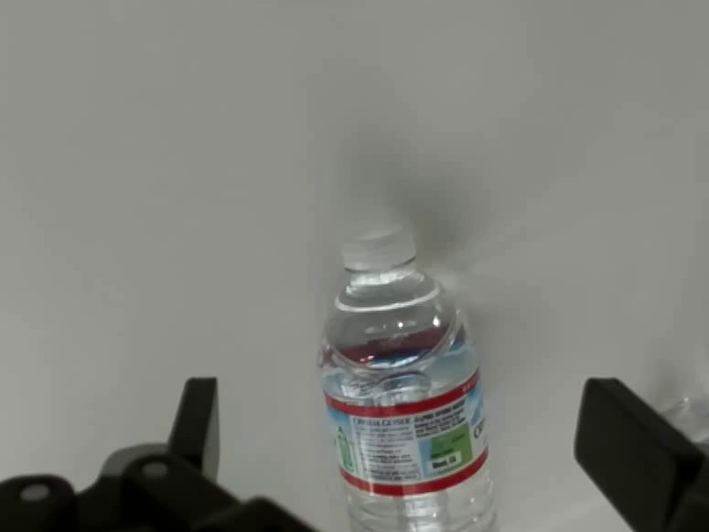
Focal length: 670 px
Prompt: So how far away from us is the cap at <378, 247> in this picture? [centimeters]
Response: 28.2 cm.

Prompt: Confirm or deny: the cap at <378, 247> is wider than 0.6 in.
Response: Yes.

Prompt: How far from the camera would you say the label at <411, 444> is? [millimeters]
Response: 257 mm.

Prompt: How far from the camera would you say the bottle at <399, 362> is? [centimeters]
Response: 25.4 cm.

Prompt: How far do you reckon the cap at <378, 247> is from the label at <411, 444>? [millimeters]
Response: 83 mm.

